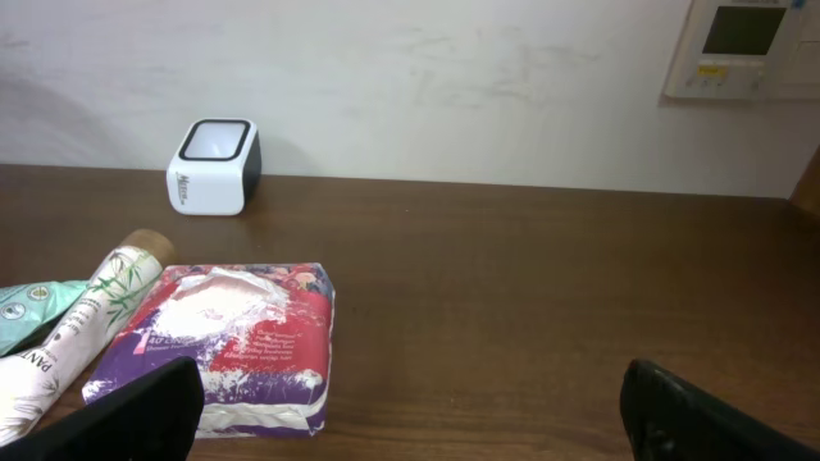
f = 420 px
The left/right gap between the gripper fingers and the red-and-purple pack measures 11 centimetres to the left.
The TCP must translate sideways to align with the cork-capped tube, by 23 centimetres to the left.
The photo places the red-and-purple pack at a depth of 25 centimetres.
